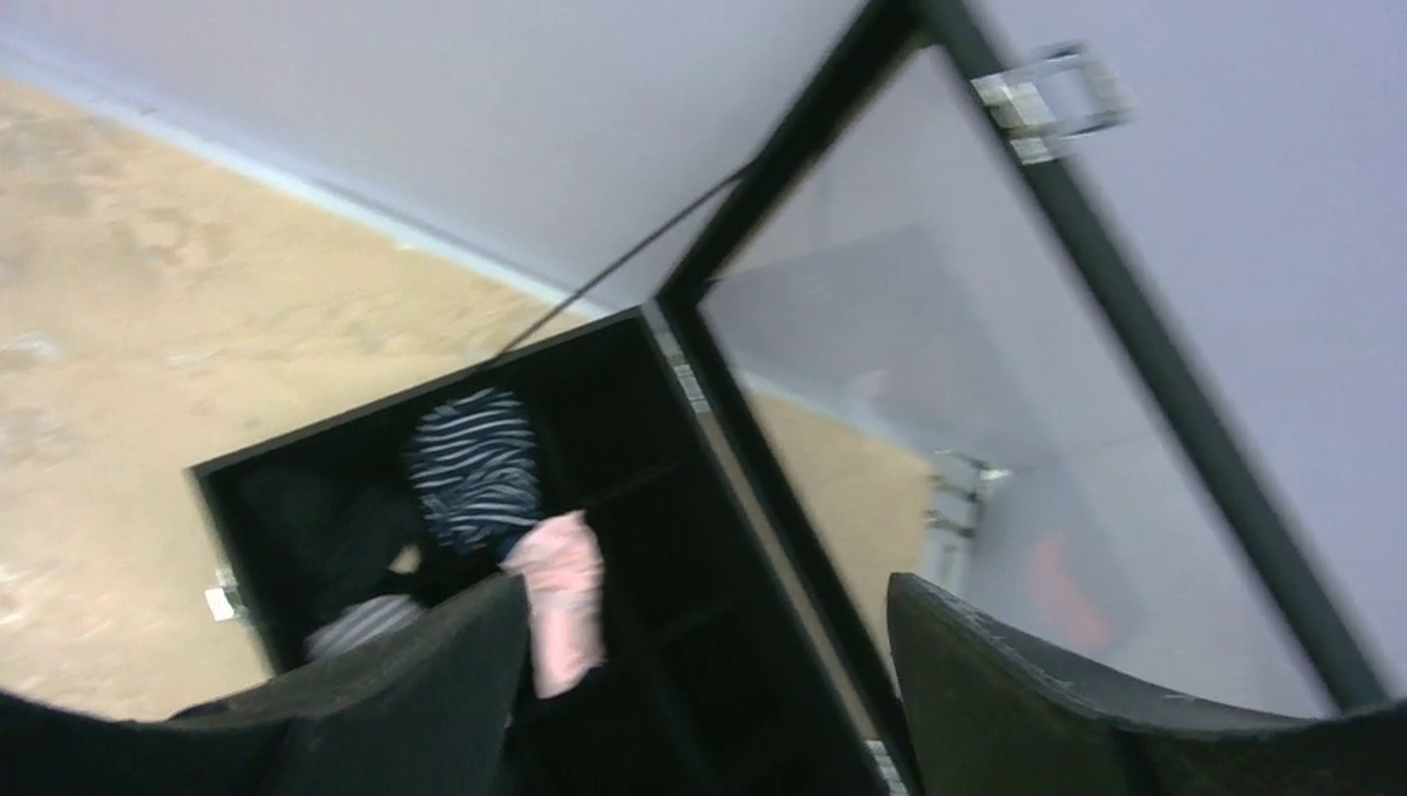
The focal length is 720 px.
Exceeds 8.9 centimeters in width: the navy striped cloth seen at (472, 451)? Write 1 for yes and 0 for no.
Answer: 0
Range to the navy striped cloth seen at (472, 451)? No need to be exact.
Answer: The camera is 39 centimeters from the navy striped cloth seen at (472, 451).
